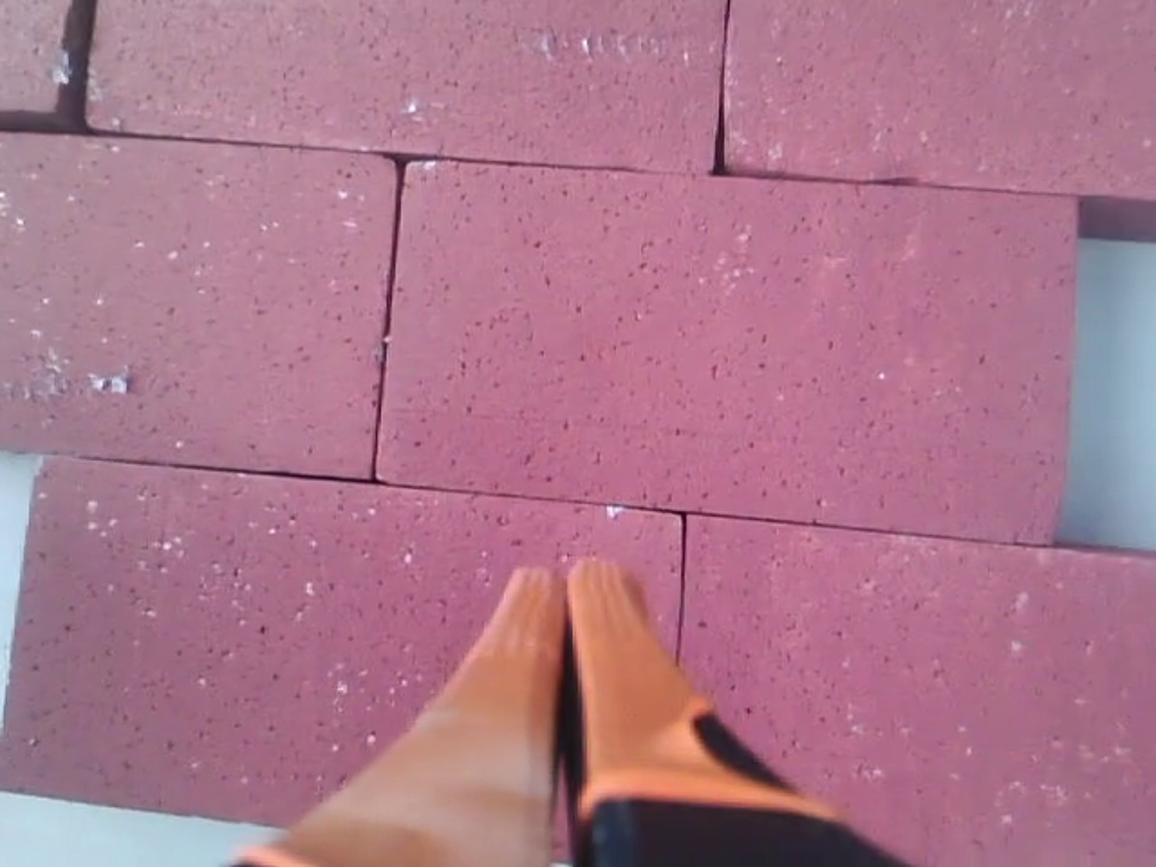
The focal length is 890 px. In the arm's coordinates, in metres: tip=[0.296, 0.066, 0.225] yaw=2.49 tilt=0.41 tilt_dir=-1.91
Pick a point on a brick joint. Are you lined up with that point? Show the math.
Brick joint: at (681, 562)
Going straight down, the gripper lands at: (636, 506)
Gap right in the picture ≈ 0.016 m
Gap up in the picture ≈ -0.019 m
Picture right, in the arm's axes = (cos(yaw), sin(yaw)) = (cos(2.49), sin(2.49)) = (-0.795, 0.606)
Picture up, in the arm's axes = (-sin(yaw), cos(yaw)) = (-0.606, -0.795)
Move = gap right · picture right + gap up · picture up = 0.016 · (-0.795, 0.606) + (-0.019) · (-0.606, -0.795) = (-0.001, 0.025) m
Goal = tip + move = (0.296, 0.066) + (-0.001, 0.025) = (0.295, 0.091) m
Distance to move = √((-0.001)² + 0.025²) = 0.025 m
Lined up (within 0.02 m)? 0.025 ≥ 0.02, so no
